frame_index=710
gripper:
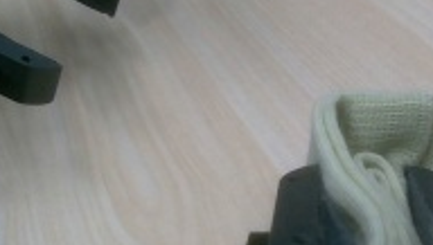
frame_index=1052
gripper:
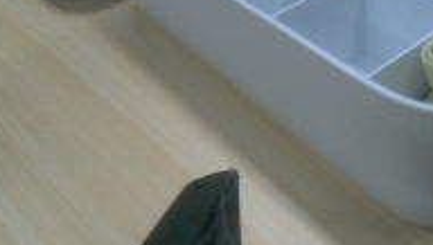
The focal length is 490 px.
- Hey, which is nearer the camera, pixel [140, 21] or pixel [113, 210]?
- Pixel [113, 210] sits closer.
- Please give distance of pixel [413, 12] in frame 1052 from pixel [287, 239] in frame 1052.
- Around 0.124m.
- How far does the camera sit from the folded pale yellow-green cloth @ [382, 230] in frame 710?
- Close to 0.077m.
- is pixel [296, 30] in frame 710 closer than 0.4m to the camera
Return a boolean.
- true
